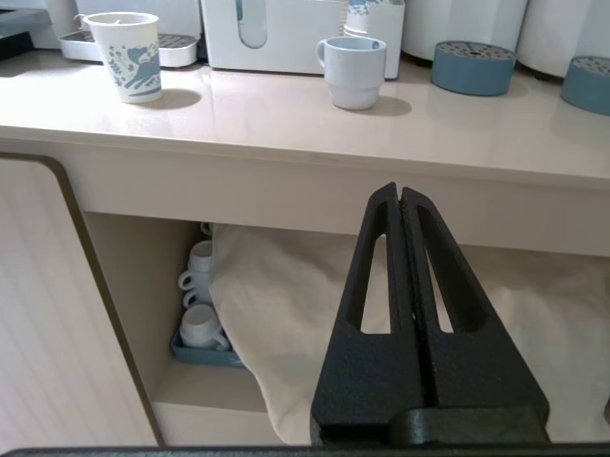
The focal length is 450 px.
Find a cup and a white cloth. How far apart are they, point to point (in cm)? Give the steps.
Cup: pixel (352, 56), depth ~ 50.5 cm
White cloth: pixel (281, 269), depth ~ 75.3 cm
Gap across the image ~ 29.9 cm
Depth gap = 75.3 - 50.5 = 24.8 cm
Straight-line distance = sqrt(gap across the image**2 + depth gap**2) = sqrt(29.9**2 + 24.8**2) = 38.8 cm
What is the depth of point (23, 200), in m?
0.493
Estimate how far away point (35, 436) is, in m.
0.786
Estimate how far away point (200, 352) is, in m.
0.784
